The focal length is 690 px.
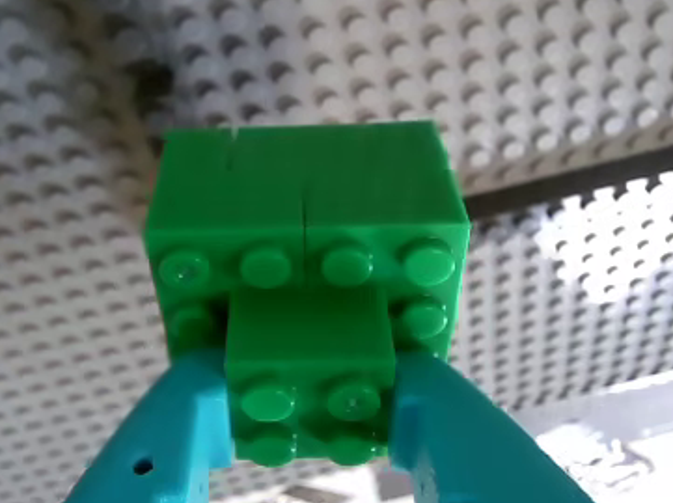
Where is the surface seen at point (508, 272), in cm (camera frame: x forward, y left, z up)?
(19.0, -4.4, -0.6)

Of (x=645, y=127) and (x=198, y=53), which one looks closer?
(x=198, y=53)

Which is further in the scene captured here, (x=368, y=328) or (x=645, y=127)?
(x=645, y=127)

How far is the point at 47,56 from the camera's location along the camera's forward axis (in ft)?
0.40

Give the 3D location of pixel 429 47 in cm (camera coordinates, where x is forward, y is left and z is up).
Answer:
(13.8, -1.8, 3.9)

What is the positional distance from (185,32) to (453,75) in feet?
0.18

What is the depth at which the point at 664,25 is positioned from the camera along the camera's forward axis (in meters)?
0.15

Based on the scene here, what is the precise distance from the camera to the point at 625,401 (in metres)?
0.25

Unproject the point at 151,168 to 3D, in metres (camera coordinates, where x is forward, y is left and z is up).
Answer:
(0.143, 0.039, 0.018)

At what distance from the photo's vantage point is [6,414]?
7.49 inches

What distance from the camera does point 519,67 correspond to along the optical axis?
0.15m

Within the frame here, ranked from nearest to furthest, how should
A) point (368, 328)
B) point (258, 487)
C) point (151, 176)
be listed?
point (368, 328), point (151, 176), point (258, 487)

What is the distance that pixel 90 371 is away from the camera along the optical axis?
7.24 inches

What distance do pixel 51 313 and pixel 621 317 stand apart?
0.523 feet

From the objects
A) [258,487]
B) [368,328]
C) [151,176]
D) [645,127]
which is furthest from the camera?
[258,487]

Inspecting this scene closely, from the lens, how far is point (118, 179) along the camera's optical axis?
0.14m

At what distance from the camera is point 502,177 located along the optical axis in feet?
0.54

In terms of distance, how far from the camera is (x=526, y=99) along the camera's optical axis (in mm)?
153

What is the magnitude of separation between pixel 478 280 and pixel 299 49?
85mm

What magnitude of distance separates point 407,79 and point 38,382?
0.413ft

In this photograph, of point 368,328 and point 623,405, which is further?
point 623,405

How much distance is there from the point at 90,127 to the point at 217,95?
26 mm

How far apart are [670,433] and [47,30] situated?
0.25 meters
